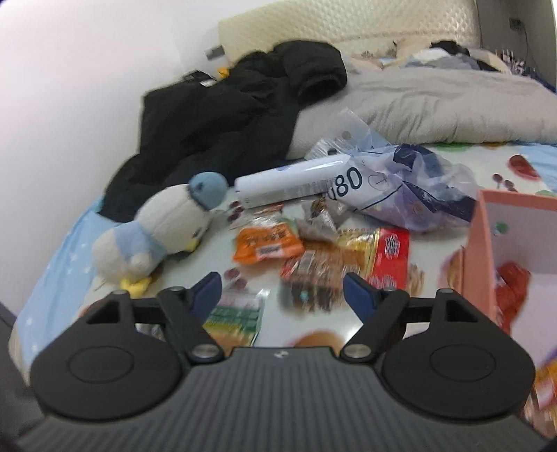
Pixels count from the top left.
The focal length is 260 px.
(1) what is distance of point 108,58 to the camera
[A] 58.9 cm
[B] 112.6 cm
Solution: [B]
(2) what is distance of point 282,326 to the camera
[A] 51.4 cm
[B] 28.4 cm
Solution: [B]
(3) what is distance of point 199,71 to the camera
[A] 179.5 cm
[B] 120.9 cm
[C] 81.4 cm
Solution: [A]
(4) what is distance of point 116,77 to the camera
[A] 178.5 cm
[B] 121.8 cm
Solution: [B]
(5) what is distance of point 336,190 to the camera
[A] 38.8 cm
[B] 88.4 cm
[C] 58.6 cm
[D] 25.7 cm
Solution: [A]
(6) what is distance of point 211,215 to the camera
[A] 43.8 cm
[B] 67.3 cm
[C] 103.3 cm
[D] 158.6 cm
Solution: [A]
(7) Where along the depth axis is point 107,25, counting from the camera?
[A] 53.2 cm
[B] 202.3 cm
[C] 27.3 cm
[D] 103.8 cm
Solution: [D]
